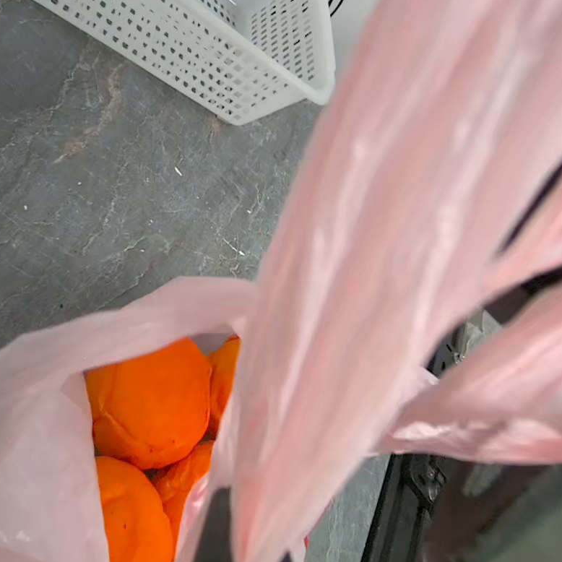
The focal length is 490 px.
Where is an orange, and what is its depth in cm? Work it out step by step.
Pixel: (135, 519)
Edge pixels: (108, 545), (172, 537)
Apparent size = sqrt((172 - 108)^2 + (545 - 537)^2) = 64 px
Physical size: about 3.1 cm
Distance = focal length * physical size / apparent size = 490 * 3.1 / 64 = 23.7 cm
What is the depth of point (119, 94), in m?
0.427
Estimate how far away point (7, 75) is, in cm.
36.2
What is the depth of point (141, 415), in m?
0.258
